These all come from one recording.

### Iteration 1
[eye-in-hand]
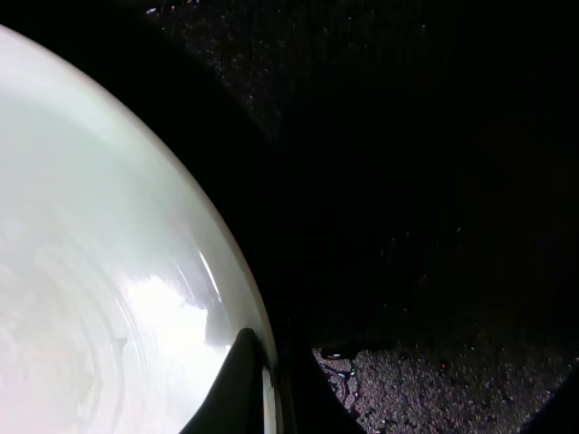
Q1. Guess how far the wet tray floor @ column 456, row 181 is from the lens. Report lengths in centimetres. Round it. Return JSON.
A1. {"answer_cm": 9}


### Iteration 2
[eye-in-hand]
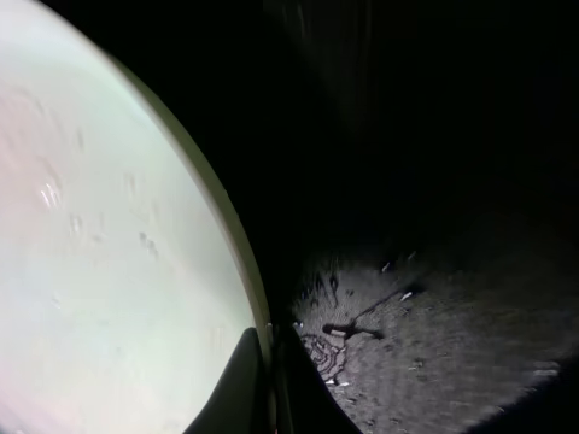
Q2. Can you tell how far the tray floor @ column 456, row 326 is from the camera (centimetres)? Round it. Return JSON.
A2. {"answer_cm": 11}

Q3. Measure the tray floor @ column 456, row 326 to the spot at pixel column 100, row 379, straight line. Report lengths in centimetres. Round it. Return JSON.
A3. {"answer_cm": 11}


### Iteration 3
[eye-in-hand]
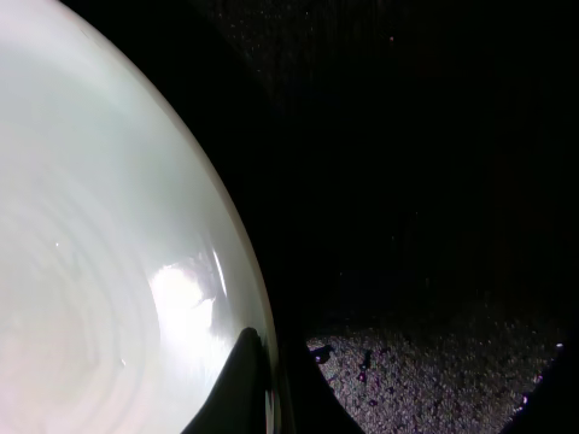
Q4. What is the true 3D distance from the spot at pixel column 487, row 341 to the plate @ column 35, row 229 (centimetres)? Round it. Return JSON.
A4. {"answer_cm": 12}

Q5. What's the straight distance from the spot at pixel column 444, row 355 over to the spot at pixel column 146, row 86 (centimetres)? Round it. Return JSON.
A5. {"answer_cm": 10}

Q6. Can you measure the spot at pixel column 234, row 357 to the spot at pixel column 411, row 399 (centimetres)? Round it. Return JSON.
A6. {"answer_cm": 6}

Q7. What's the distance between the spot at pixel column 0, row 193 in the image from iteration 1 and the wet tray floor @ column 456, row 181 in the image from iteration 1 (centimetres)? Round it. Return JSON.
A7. {"answer_cm": 11}

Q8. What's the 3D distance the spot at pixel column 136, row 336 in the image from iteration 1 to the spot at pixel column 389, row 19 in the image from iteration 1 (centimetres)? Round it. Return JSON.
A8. {"answer_cm": 10}


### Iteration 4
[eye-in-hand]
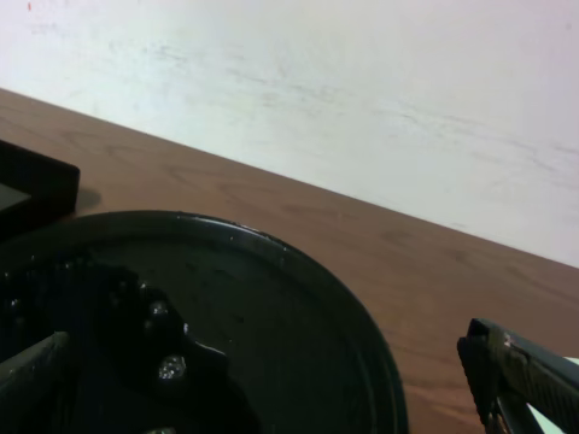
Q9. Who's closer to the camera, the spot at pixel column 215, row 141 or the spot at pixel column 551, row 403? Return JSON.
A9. {"answer": "spot at pixel column 551, row 403"}

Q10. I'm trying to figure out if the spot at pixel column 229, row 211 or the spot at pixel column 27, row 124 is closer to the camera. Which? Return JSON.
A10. {"answer": "spot at pixel column 229, row 211"}

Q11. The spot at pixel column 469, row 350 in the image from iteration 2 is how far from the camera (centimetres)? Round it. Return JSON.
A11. {"answer_cm": 11}

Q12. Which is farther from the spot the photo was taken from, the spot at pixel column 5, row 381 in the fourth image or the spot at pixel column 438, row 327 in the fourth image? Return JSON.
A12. {"answer": "spot at pixel column 438, row 327 in the fourth image"}

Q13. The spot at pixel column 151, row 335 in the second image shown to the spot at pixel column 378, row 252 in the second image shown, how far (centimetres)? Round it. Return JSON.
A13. {"answer_cm": 7}

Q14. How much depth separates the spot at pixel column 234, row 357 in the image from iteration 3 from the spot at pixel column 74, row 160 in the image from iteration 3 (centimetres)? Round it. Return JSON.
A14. {"answer_cm": 2}

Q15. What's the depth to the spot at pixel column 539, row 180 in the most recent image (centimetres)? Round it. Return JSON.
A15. {"answer_cm": 56}

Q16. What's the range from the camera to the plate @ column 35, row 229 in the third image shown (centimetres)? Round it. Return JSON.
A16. {"answer_cm": 10}

